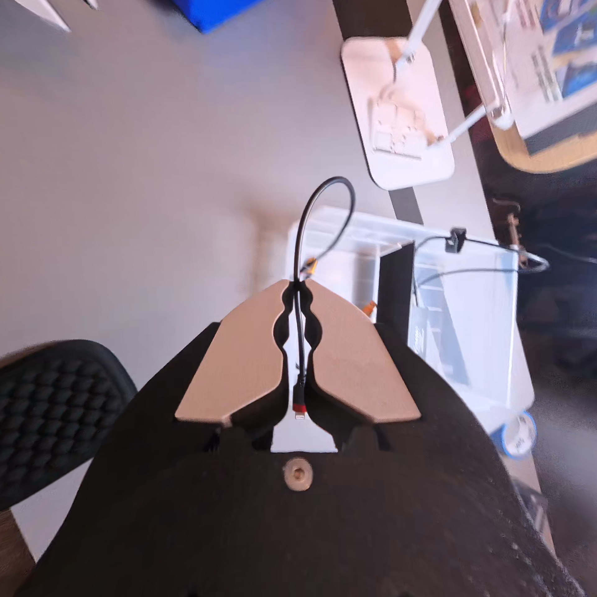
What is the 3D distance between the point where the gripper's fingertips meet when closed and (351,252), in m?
0.248

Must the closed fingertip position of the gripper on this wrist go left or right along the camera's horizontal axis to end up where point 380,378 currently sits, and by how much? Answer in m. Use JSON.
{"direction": "right", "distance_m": 0.025}

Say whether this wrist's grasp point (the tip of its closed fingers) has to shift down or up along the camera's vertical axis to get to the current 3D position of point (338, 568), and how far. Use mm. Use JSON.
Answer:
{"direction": "down", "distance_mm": 50}

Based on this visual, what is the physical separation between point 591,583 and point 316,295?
3.203 metres

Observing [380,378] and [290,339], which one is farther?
[290,339]

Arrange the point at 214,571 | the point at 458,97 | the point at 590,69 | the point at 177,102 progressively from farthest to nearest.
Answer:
the point at 458,97 → the point at 177,102 → the point at 590,69 → the point at 214,571

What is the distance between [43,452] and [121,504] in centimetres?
32.7

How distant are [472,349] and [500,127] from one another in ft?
0.914

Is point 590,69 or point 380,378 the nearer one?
point 380,378

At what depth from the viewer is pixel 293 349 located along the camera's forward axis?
34.4 centimetres

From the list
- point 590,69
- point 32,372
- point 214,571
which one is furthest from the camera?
point 32,372

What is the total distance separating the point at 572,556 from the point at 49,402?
2.960 metres

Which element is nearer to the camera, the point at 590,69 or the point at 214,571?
the point at 214,571

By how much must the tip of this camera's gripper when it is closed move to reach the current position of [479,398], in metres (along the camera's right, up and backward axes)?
(0.244, -0.143, -0.193)

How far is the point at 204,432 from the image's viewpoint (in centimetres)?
6.1

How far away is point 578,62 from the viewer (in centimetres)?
20.8

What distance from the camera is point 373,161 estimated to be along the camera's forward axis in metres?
0.383

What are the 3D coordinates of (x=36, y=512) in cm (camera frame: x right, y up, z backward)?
(-27.8, -22.7, -26.6)

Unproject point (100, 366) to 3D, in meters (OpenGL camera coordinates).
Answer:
(-0.213, -0.073, -0.269)

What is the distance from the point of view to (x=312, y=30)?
0.361 metres

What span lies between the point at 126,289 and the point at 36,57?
0.863 feet

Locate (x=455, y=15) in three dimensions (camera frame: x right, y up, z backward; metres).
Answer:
(0.156, 0.280, -0.248)

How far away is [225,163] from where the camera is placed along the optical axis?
325mm

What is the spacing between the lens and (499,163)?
4.802 ft

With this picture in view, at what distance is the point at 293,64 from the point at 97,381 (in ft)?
1.557

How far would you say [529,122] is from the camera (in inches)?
9.39

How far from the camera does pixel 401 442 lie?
59 mm
